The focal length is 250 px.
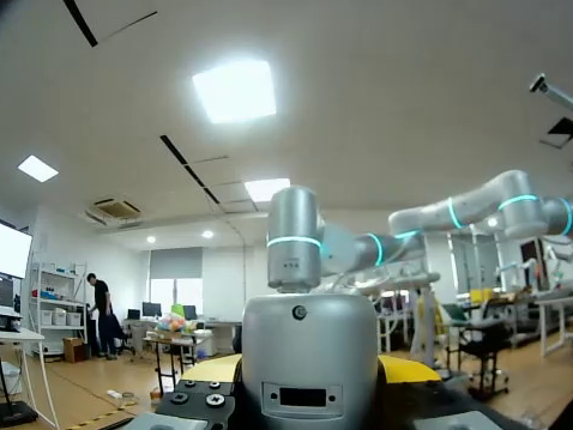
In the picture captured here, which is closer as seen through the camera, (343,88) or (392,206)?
(343,88)

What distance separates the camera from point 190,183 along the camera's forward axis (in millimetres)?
3238

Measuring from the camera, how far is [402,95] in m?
1.874

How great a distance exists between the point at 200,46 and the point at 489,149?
3219 mm

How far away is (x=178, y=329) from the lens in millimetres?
1963

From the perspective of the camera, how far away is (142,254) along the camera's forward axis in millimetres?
5316

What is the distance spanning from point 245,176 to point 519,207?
9.869 ft

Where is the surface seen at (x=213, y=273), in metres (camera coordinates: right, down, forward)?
(-1.503, 1.162, 4.959)

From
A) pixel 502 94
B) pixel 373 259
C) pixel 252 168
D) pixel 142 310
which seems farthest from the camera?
pixel 142 310

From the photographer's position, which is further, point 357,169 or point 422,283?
point 357,169

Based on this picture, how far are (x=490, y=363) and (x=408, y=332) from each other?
2004 millimetres

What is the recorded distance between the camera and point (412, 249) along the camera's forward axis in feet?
2.447

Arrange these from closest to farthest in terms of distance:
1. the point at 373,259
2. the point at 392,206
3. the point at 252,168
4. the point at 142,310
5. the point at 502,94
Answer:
the point at 373,259 < the point at 502,94 < the point at 252,168 < the point at 392,206 < the point at 142,310

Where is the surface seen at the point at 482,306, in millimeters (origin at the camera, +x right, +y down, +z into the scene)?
(3343, 1470, 3184)

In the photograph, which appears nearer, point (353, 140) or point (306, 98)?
point (306, 98)

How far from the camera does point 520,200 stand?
0.442m

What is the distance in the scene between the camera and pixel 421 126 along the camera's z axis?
2217mm

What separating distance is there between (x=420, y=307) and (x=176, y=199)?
11.526 ft

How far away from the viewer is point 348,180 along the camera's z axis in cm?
332.5

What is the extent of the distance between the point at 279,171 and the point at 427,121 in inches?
71.45

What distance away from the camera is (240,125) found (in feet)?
7.531

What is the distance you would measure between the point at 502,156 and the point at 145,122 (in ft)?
13.606

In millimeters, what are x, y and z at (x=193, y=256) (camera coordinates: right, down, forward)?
(-1999, 842, 5128)
